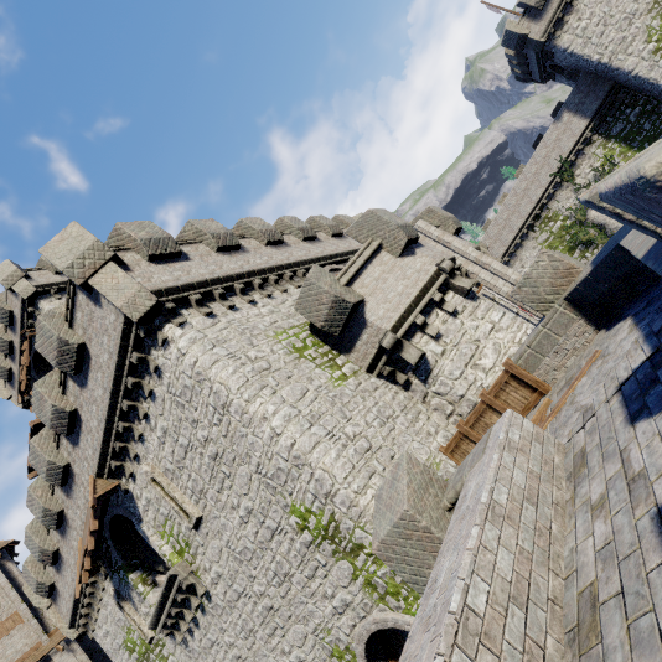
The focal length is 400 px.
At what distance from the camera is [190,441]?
12238mm

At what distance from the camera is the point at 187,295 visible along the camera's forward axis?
1254 centimetres

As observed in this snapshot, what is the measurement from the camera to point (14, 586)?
105ft

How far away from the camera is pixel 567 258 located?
9.33m

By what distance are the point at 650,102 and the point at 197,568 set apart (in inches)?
1688

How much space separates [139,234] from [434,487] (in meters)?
11.8

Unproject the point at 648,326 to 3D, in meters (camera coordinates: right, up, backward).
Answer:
(5.20, 0.08, -6.35)

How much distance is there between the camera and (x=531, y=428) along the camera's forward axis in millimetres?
6543

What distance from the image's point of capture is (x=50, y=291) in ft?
87.5

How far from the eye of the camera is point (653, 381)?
5.10 meters

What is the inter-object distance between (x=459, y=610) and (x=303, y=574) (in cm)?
903

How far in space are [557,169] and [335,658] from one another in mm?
38057

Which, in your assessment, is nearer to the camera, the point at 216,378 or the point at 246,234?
the point at 216,378

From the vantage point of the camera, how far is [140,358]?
12.0 meters

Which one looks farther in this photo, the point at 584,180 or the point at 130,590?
the point at 584,180

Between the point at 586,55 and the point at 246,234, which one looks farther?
the point at 586,55

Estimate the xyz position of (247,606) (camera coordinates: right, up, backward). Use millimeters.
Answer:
(-2654, -8772, -13026)

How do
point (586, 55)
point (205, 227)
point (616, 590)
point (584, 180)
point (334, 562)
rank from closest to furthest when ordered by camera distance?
point (616, 590) < point (334, 562) < point (205, 227) < point (586, 55) < point (584, 180)

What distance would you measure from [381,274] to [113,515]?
13874mm

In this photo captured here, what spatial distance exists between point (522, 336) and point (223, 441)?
9814 mm

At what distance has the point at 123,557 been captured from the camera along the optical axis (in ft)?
54.9

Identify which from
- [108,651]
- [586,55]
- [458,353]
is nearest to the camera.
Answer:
[458,353]

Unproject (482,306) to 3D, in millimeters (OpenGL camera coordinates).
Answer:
(5181, 845, -13358)
